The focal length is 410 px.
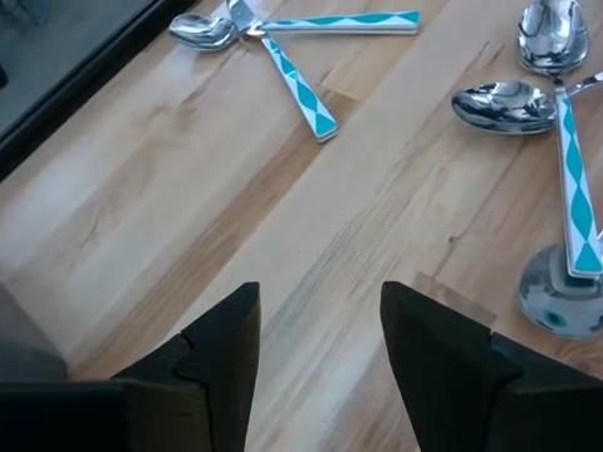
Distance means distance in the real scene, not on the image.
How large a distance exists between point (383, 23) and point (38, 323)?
0.999 feet

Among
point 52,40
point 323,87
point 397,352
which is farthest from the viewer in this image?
point 52,40

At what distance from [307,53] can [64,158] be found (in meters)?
0.21

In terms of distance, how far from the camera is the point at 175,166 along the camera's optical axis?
0.28 meters

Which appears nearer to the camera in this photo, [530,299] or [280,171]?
[530,299]

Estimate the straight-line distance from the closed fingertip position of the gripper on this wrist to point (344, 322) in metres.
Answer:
0.10

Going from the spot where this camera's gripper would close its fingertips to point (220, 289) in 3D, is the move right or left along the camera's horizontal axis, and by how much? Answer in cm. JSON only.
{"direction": "left", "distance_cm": 5.1}

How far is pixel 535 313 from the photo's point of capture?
0.545 ft

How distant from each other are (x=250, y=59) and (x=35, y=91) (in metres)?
2.17

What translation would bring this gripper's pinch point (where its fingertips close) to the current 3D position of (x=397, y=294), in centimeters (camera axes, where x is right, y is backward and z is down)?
(1.7, 1.2, -0.4)

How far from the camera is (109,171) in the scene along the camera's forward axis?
11.77 inches

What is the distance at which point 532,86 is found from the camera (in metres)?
0.24

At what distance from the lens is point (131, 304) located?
235 millimetres

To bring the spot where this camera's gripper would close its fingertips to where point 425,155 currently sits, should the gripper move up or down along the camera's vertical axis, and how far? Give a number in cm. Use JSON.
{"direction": "up", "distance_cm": 6.1}

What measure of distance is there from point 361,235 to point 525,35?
156 mm

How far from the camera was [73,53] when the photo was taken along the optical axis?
6.762 feet

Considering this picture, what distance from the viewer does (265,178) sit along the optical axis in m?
0.26

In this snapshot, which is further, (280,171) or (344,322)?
(280,171)

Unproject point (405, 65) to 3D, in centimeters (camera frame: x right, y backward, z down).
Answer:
(6.9, -27.6, -10.7)

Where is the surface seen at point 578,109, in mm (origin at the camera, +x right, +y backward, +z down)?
(151, -227, -63)

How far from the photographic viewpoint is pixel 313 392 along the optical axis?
0.19 meters

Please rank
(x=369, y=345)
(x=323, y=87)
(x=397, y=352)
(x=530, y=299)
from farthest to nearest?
(x=323, y=87) > (x=369, y=345) > (x=530, y=299) > (x=397, y=352)

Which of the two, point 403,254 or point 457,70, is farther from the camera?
point 457,70

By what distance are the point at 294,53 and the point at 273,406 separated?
0.25m

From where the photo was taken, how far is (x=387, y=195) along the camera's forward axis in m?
0.23

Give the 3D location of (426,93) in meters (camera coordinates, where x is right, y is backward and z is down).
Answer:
(0.078, -0.260, -0.083)

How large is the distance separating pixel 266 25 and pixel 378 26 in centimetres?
8.9
